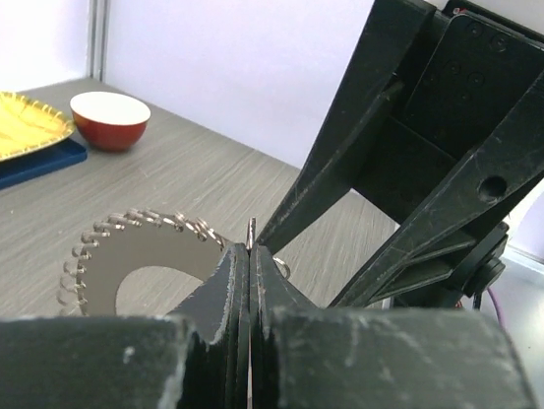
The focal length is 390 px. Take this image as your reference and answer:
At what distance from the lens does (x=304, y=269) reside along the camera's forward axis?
1.650ft

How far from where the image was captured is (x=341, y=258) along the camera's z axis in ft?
1.794

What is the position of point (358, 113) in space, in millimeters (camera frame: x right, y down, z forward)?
(35, -37, 160)

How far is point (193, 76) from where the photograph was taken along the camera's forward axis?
788 millimetres

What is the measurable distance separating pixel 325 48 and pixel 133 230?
0.606 metres

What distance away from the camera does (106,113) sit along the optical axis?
1.983ft

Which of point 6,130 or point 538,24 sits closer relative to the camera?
point 538,24

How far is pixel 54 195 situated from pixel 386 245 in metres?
0.458

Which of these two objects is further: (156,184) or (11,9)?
(11,9)

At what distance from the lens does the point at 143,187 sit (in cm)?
54.5

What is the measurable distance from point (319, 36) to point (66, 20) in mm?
500

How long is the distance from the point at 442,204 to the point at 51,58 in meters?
0.837

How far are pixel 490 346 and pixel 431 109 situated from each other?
15.2 cm

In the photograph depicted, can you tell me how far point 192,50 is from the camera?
0.768 m

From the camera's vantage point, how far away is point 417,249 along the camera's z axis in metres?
0.145

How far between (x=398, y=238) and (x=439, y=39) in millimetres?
81

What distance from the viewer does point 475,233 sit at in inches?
6.69

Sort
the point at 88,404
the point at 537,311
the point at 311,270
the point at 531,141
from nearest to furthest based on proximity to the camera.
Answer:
the point at 88,404
the point at 531,141
the point at 311,270
the point at 537,311

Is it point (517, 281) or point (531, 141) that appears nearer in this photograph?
point (531, 141)

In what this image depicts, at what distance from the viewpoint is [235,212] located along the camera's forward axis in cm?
56.4

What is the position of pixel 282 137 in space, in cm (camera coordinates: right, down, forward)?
(2.1, -13.2, 76.9)

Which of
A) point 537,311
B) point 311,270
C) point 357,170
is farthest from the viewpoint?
point 537,311

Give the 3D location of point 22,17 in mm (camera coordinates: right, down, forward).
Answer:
(-440, -329, 658)
